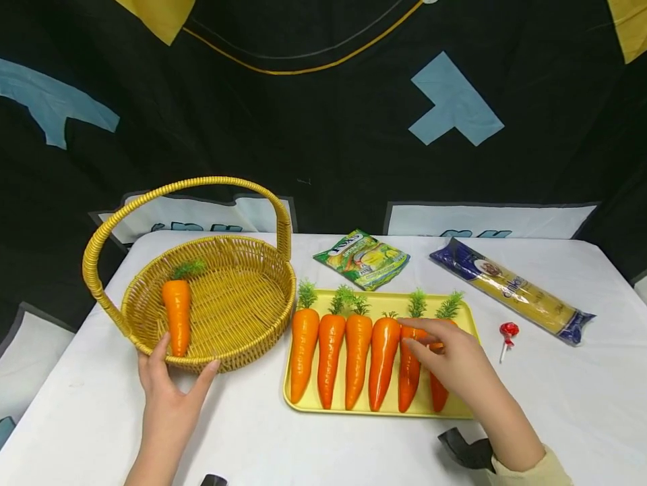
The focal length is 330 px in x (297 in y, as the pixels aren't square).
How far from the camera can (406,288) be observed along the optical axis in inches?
24.08

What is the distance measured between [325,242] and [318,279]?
0.106 metres

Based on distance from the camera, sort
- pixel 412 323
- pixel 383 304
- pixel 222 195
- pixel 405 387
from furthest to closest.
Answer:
1. pixel 222 195
2. pixel 383 304
3. pixel 405 387
4. pixel 412 323

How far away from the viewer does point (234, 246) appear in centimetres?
61.1

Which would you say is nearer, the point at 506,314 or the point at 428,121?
the point at 428,121

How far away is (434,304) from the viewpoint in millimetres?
567

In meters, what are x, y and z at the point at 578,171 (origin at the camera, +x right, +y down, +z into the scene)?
(0.446, -0.140, 0.548)

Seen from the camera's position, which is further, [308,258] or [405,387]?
[308,258]

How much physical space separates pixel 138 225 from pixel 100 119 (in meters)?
0.264

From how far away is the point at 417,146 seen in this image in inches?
20.87

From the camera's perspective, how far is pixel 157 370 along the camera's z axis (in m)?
0.406

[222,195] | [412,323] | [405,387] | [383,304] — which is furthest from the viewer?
[222,195]

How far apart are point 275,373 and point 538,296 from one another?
47.0 centimetres

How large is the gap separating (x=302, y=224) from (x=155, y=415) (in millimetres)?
438

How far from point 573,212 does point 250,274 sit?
2.157ft

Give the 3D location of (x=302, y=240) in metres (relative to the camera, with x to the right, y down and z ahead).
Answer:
(-0.045, -0.006, 0.730)

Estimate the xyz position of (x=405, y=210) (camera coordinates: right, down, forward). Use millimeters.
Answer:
(167, -73, 659)

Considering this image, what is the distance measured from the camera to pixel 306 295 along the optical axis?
0.567 m

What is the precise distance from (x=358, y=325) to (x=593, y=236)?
0.581 metres

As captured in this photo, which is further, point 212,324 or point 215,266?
point 215,266

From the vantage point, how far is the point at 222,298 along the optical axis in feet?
1.912

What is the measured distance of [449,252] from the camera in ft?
2.116

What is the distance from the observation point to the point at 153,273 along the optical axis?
55.7 cm
